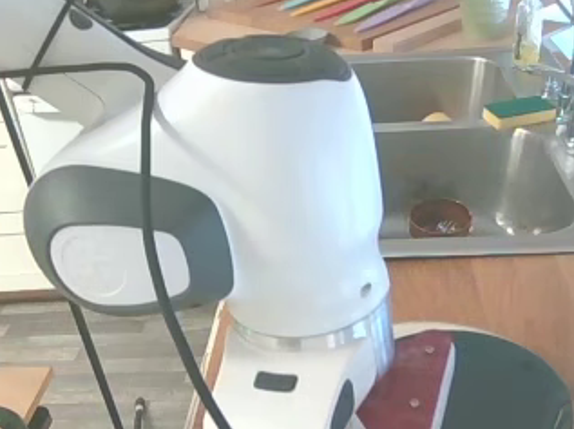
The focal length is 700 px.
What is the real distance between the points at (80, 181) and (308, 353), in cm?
13.6
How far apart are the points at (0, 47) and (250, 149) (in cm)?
20.1
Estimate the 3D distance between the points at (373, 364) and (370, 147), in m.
0.111
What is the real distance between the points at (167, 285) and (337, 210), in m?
0.085
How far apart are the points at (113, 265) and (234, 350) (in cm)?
7.9
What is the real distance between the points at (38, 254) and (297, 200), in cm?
13.1
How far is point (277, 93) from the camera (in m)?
0.291
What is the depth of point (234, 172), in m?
0.306
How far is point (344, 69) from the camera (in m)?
0.311
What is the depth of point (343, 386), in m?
0.335
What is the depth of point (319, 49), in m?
0.313
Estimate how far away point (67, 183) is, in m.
0.319
